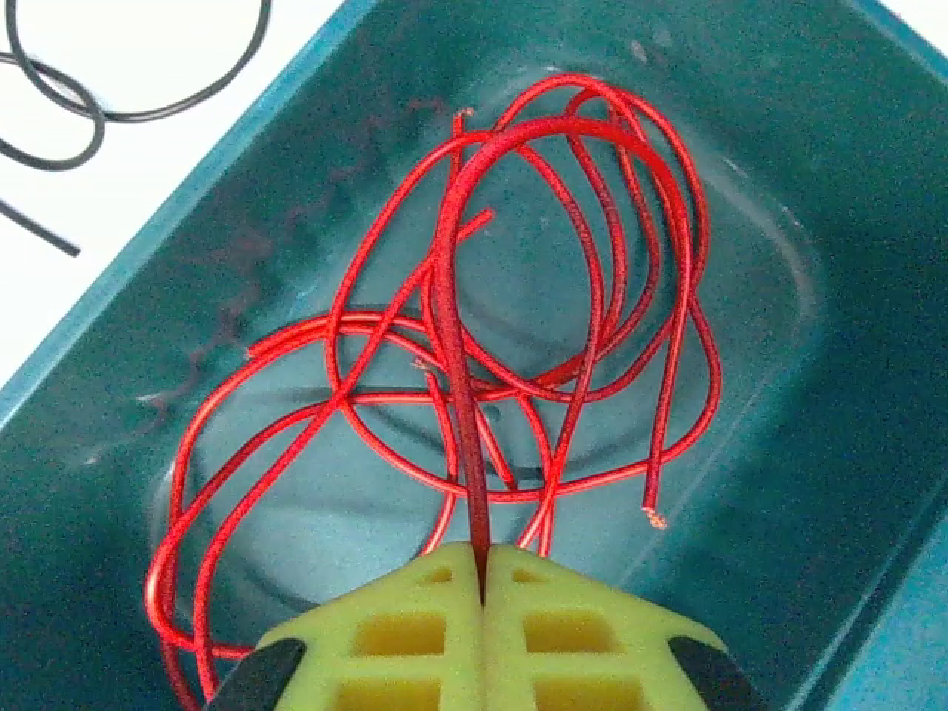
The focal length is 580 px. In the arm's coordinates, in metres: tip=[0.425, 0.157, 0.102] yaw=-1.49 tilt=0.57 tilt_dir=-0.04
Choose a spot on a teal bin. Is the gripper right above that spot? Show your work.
Teal bin: at (830, 148)
Going straight down, the gripper lands at: (464, 507)
Gap right in the image: about 0.100 m
Gap up in the image: about 0.098 m
Image right, in the arm's axes = (cos(yaw), sin(yaw)) = (cos(-1.49), sin(-1.49)) = (0.081, -0.997)
Image up, in the arm's axes = (-sin(yaw), cos(yaw)) = (0.997, 0.081)
Move = gap right * image right + gap up * image up = 0.100 * (0.081, -0.997) + 0.098 * (0.997, 0.081) = (0.106, -0.092) m
Target = tip + move = (0.425, 0.157) + (0.106, -0.092) = (0.531, 0.065) m
Length of the move = sqrt(0.106^2 + (-0.092)^2) = 0.140 m
Lined up (within 0.02 m)? 0.140 >= 0.02, so no
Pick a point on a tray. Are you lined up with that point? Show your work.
Tray: at (153, 227)
Going straight down, the gripper lands at: (464, 507)
Gap right in the image: about -0.063 m
Gap up in the image: about 0.064 m
Image right, in the arm's axes = (cos(yaw), sin(yaw)) = (cos(-1.49), sin(-1.49)) = (0.081, -0.997)
Image up, in the arm's axes = (-sin(yaw), cos(yaw)) = (0.997, 0.081)
Move = gap right * image right + gap up * image up = -0.063 * (0.081, -0.997) + 0.064 * (0.997, 0.081) = (0.059, 0.068) m
Target = tip + move = (0.425, 0.157) + (0.059, 0.068) = (0.484, 0.225) m
Length of the move = sqrt(0.059^2 + 0.068^2) = 0.090 m
Lined up (within 0.02 m)? 0.090 >= 0.02, so no
